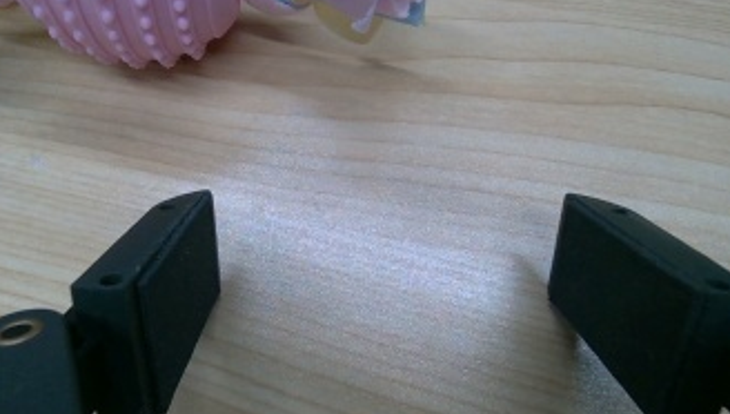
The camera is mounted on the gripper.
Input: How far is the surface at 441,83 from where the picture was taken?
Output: approx. 135 millimeters
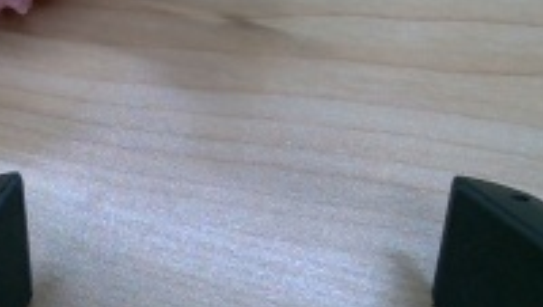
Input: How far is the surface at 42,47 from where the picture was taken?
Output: approx. 128 millimeters
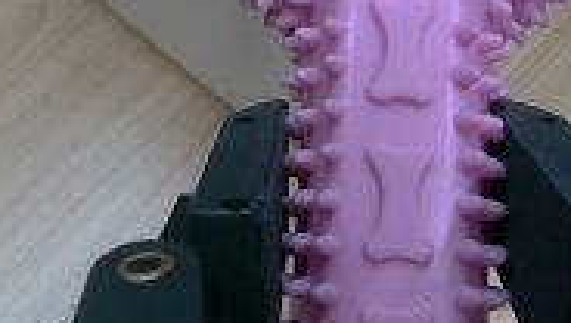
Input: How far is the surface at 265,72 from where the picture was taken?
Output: approx. 210 millimeters
